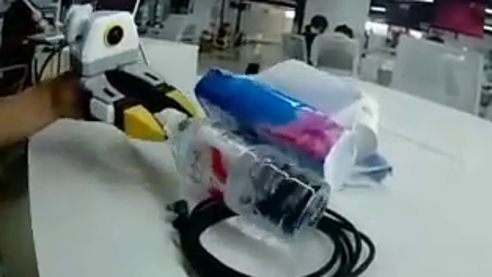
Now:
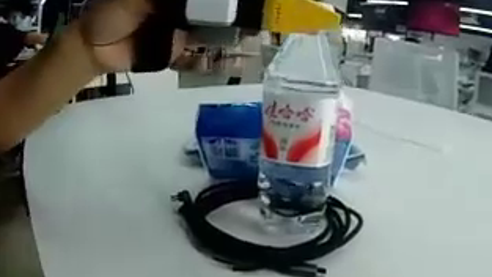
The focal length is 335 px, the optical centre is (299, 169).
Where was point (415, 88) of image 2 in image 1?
[437, 87]
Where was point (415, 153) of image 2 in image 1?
[434, 165]
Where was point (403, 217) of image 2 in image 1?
[418, 245]
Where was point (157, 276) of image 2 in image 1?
out of view
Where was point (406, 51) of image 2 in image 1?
[429, 50]
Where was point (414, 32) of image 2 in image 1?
[437, 30]
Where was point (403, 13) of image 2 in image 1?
[427, 10]
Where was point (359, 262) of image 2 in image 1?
out of view
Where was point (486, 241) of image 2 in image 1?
out of view
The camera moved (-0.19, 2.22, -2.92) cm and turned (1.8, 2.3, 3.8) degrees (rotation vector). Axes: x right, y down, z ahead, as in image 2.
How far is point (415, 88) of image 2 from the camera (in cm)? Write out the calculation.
Match in image 1: (437, 87)
Lens distortion: too large to triangulate
Estimated depth ≈ 159.2 cm
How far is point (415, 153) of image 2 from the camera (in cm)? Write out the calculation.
Match in image 1: (434, 165)
Lens distortion: too large to triangulate
Estimated depth ≈ 50.9 cm
